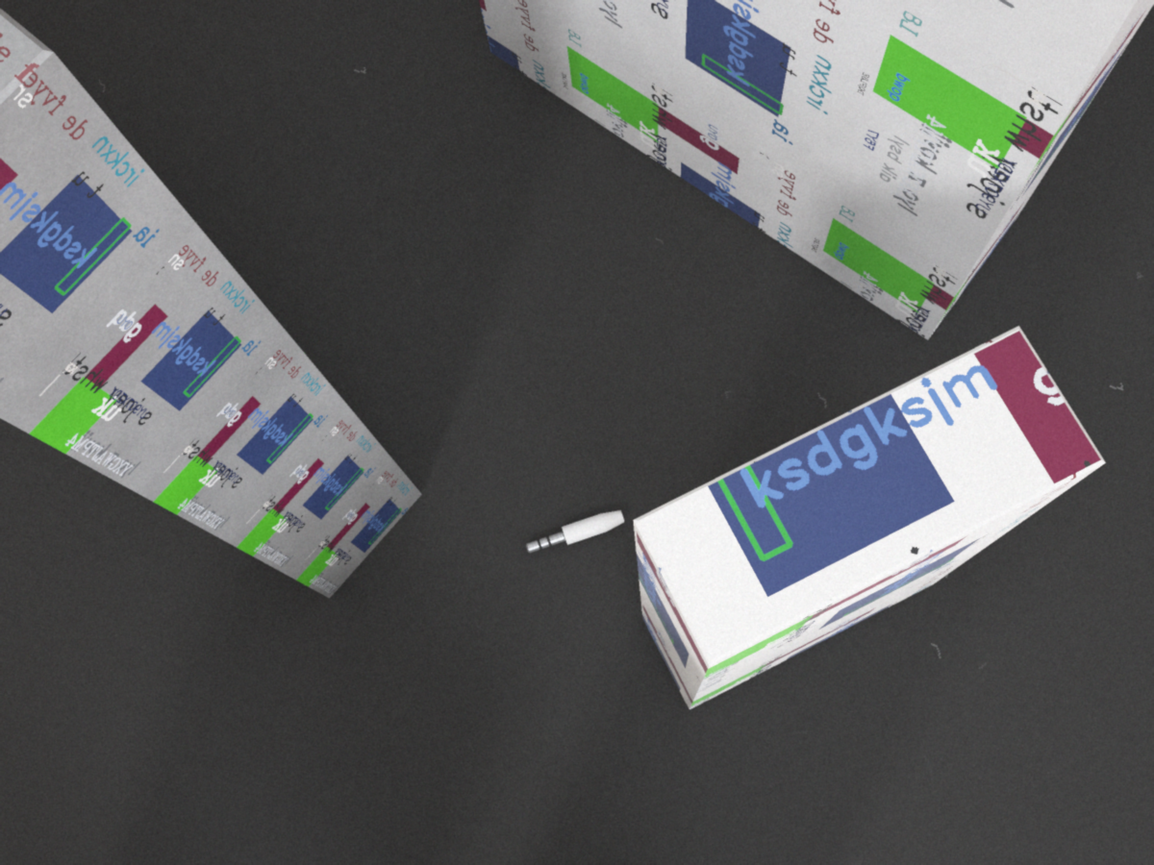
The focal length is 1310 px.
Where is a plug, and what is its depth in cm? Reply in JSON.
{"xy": [579, 531], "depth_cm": 45.8}
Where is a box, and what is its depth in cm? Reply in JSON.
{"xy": [854, 514], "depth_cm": 27.8}
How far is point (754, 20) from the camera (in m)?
0.369
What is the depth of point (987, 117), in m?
0.335
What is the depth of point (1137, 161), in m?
0.488
